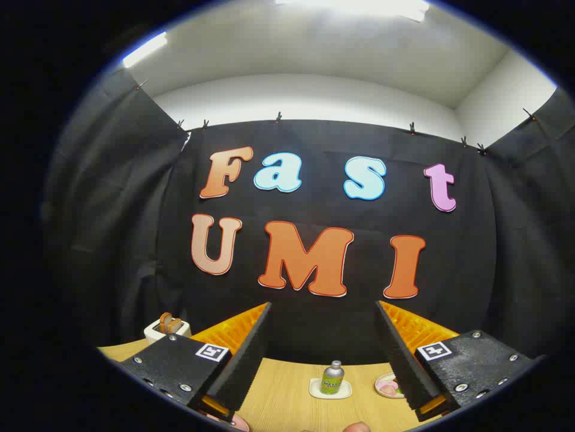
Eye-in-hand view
Q1. How much is the distance from the spot at pixel (263, 302) to the spot at pixel (365, 185)? (in cm)
A1. About 72.1 cm.

Q2. How much is the distance from the spot at pixel (475, 126) to the spot at pixel (299, 301)? (in cm)
A2. About 205.1 cm.

Q3. How much is the distance from the spot at pixel (215, 214) to the spot at pixel (384, 130)? (in cm)
A3. About 98.6 cm.

Q4. For this image, determine the depth of the spot at pixel (475, 126). (in cm)
A4. About 92.0 cm.

